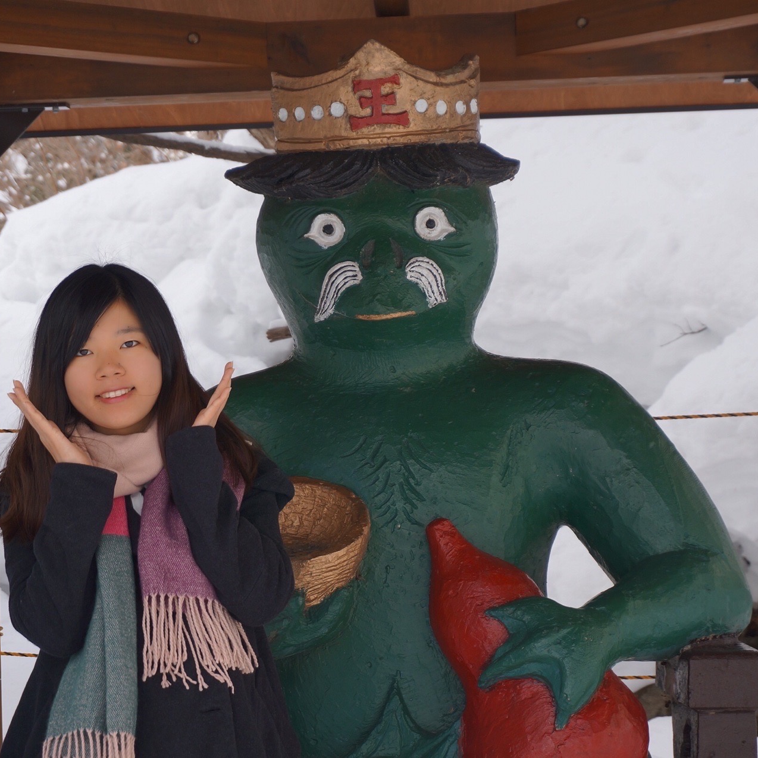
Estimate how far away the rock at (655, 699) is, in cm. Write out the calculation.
Edges: (647, 684), (664, 716)
Actual span ≈ 15.3 cm
Apparent span = √((664 − 647)² + (716 − 684)²) = 36 px
Focal length ≈ 1130 px
Depth = focal length × actual span ÷ apparent span = 1130 × 15.3 ÷ 36 = 480.2 cm
